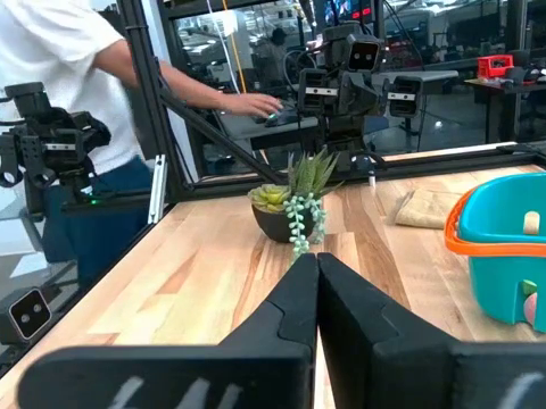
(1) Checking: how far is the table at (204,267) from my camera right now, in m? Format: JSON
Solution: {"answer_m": 0.520}
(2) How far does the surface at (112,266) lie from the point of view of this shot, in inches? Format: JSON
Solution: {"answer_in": 22.4}
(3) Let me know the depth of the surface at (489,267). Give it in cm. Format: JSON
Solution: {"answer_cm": 30.0}
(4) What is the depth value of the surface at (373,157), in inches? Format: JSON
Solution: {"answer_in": 30.6}
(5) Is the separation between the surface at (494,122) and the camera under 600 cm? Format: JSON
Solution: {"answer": true}
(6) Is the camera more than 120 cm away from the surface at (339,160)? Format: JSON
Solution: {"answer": false}
